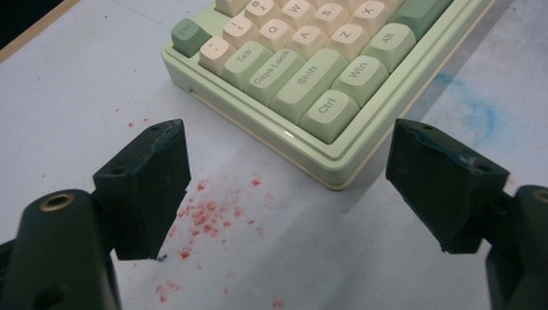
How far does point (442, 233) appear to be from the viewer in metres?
0.080

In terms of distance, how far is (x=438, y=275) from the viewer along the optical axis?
107mm

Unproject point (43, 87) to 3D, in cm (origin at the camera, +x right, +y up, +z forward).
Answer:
(-21.1, 6.2, 25.4)

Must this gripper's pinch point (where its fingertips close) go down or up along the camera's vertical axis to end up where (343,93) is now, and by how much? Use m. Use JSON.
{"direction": "up", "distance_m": 0.022}

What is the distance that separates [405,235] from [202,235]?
0.095 m

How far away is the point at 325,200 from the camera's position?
0.437 ft

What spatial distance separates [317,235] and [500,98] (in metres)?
0.109

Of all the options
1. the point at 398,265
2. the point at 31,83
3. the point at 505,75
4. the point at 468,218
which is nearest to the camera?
the point at 468,218

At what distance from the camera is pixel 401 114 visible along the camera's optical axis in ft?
0.453

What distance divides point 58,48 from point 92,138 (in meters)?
0.154

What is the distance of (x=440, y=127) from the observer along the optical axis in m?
0.134

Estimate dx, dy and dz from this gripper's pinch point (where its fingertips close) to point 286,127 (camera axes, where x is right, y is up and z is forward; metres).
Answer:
(0.001, 0.008, 0.023)

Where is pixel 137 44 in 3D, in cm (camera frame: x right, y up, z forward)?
(-12.0, 9.7, 24.5)

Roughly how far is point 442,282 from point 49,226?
0.413ft

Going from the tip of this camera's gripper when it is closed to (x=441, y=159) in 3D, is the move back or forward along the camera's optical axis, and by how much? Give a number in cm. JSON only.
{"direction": "back", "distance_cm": 3.0}

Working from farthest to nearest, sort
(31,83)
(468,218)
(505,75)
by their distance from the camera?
(31,83)
(505,75)
(468,218)

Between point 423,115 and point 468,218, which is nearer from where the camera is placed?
point 468,218

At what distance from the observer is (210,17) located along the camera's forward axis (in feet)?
0.590

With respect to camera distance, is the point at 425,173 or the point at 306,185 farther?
the point at 306,185

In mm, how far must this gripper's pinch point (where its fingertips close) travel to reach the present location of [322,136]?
22

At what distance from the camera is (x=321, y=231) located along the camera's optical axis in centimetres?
12.7

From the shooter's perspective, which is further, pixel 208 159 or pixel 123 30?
pixel 123 30

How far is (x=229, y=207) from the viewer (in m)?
0.145

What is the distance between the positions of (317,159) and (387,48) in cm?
6.1

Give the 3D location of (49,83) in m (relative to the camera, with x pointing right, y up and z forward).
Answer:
(-0.205, 0.066, 0.254)

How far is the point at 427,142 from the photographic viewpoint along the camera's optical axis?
0.083 meters

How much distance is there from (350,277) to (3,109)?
324mm
